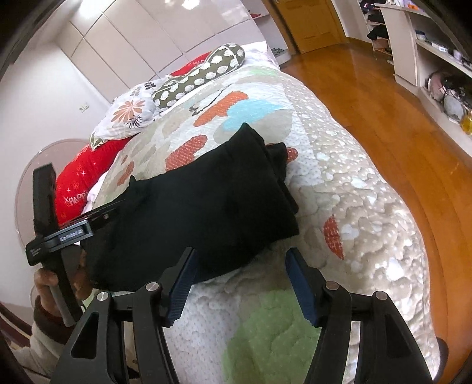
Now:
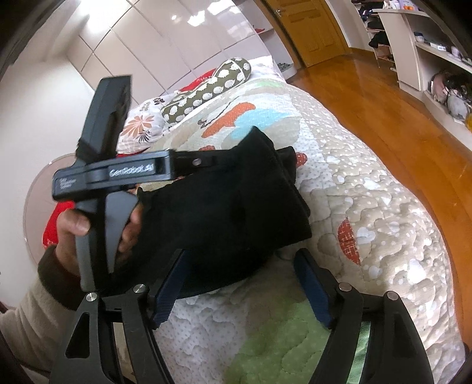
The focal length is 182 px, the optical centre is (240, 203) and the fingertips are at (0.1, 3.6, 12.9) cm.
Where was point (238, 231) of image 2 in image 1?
[230, 224]
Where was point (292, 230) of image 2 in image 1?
[281, 225]
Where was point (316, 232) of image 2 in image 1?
[304, 225]
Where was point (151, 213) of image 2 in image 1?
[145, 203]
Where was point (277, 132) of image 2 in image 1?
[269, 125]
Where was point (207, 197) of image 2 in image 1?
[201, 190]
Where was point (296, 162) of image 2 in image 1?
[287, 157]
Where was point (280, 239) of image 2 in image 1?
[270, 233]
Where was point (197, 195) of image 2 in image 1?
[190, 188]
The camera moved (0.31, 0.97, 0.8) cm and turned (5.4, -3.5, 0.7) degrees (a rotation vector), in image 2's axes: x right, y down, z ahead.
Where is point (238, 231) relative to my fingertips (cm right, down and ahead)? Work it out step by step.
Same point in image 1: (230, 224)
Lens distortion: small
Corrected for the turn = (230, 224) rotated by (-5.4, 3.5, -0.7) degrees = (241, 242)
Parallax in y = 242 - 231 = 11 px
Pixels from centre = 242 - 203 = 39 px
Depth = (focal length × move down - pixels from centre × move ahead) / parallax = (182 × 0.97 - 39 × 0.8) / 11 = (176.54 - 31.2) / 11 = 145.34 / 11 = 13.2 cm
Right of the camera = (x - centre x) × depth / focal length = (238 - 240) × 13.2 / 182 = -0.1 cm
Down from the camera = (y - centre y) × depth / focal length = (231 - 203) × 13.2 / 182 = 2.0 cm
From the fingertips = (right, down, depth) - fingertips = (-0.1, 2.0, 13.2) - (0.1, 3.6, 12.9) = (-0.2, -1.6, 0.3) cm
Between the fingers? maybe
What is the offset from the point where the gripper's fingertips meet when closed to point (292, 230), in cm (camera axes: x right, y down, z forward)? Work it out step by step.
Same point in image 1: (281, 225)
Lens distortion: small
Corrected for the turn = (281, 225) rotated by (-5.4, 3.5, -0.7) degrees = (294, 243)
Parallax in y = 243 - 230 = 13 px
Pixels from centre = 243 - 203 = 40 px
Depth = (focal length × move down - pixels from centre × move ahead) / parallax = (182 × 0.97 - 40 × 0.8) / 13 = (176.54 - 32) / 13 = 144.54 / 13 = 11.1 cm
Right of the camera = (x - centre x) × depth / focal length = (292 - 240) × 11.1 / 182 = 3.2 cm
Down from the camera = (y - centre y) × depth / focal length = (230 - 203) × 11.1 / 182 = 1.6 cm
From the fingertips = (right, down, depth) - fingertips = (3.2, 1.6, 11.1) - (0.1, 3.6, 12.9) = (3.1, -2.0, -1.8) cm
Between the fingers? no
